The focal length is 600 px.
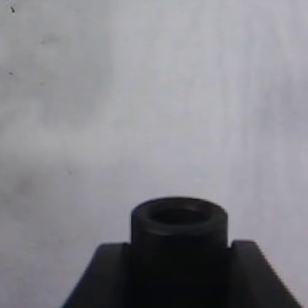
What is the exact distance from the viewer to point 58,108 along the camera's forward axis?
268 millimetres

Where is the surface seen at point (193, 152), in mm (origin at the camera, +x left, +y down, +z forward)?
(-17, -1, 254)

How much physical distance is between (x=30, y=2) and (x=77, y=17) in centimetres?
2.4

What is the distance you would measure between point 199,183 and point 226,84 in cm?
4.4

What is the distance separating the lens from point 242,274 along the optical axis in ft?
0.329

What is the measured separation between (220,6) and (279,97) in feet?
0.155

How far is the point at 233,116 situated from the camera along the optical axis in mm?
251

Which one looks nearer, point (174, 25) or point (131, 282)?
point (131, 282)

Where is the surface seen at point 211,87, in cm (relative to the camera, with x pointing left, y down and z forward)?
(-2.5, -2.8, 25.4)

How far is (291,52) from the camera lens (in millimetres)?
247

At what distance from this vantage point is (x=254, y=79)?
0.250 metres

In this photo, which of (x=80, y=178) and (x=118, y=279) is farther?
(x=80, y=178)

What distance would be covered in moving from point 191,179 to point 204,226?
15.1cm

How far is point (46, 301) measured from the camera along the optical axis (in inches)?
10.44

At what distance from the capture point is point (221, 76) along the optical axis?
0.253 metres

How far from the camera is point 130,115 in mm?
261

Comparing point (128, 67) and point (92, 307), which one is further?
point (128, 67)

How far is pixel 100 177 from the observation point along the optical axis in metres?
0.262

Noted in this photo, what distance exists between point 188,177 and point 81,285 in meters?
0.157

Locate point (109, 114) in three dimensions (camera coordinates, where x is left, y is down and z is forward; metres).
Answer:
(0.019, -0.017, 0.263)

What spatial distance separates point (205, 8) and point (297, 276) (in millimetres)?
117
